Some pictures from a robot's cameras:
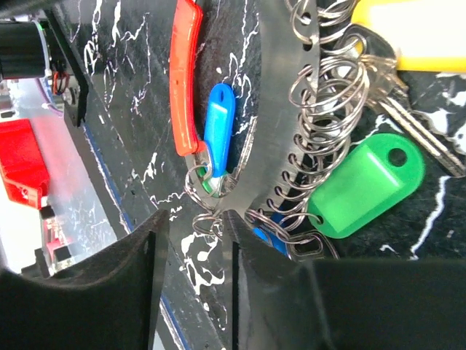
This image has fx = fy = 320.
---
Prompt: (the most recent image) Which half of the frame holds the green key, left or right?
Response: right

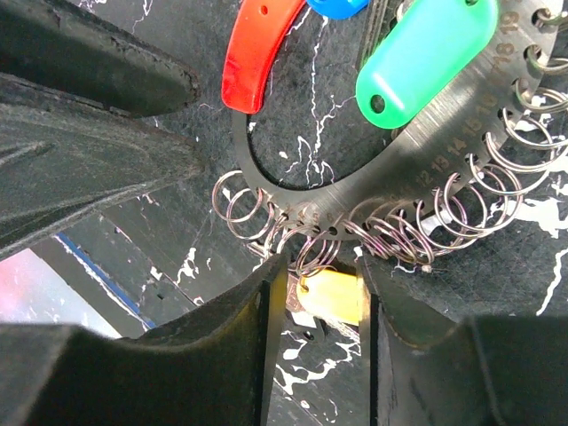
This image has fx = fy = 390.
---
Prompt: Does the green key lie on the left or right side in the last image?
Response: right

